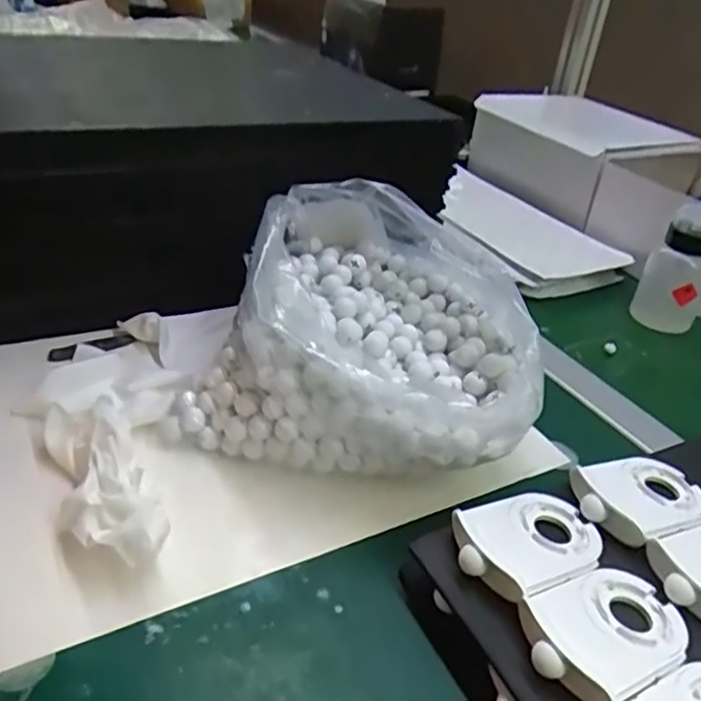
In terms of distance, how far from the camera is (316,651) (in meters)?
0.340

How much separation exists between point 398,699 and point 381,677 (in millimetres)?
13

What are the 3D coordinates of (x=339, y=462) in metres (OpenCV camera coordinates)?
(-0.007, 0.072, 0.428)

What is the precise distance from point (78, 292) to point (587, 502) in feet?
1.338

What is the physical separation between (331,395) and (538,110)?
0.881 meters

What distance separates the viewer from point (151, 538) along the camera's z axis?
1.129ft

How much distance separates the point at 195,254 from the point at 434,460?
0.277m

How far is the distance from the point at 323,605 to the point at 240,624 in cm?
4.5

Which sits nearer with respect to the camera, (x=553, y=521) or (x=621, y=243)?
(x=553, y=521)

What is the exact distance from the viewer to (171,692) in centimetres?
31.4

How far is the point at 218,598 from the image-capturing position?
359 millimetres

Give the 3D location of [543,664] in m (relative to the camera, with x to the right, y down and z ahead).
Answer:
(0.088, 0.142, 0.302)

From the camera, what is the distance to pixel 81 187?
47.3cm

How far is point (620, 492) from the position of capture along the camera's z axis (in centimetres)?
39.7

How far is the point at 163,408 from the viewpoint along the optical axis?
18.13 inches

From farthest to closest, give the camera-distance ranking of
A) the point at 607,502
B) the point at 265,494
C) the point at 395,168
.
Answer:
the point at 395,168, the point at 265,494, the point at 607,502

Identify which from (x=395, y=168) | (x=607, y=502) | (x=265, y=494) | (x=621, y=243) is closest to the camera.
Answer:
(x=607, y=502)

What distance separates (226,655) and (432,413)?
0.169 m

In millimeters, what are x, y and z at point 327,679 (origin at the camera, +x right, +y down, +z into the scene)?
(-11, 162, 328)

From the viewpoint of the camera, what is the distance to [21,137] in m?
0.439

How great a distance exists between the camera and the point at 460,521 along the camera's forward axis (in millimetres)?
361

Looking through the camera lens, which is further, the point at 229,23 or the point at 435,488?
the point at 229,23

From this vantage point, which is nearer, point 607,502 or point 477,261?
point 607,502
